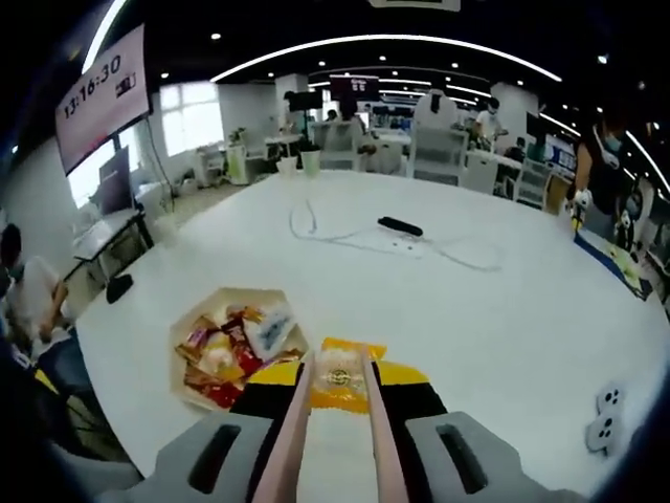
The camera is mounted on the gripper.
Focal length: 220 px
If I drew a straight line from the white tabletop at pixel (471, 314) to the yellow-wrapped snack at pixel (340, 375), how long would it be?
Approximately 11 in
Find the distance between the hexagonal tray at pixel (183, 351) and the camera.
Approximately 9 in
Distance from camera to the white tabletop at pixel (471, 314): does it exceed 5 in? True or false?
True
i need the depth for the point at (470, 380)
Approximately 9 in
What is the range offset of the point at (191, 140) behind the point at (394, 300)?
Approximately 127 in
